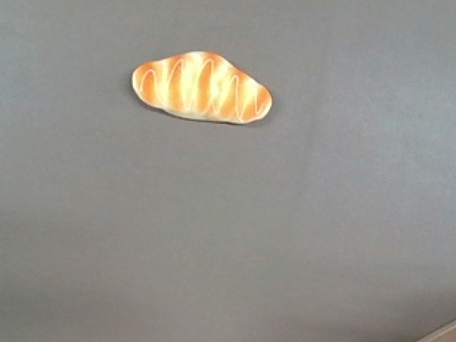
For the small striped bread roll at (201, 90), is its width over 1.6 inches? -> yes
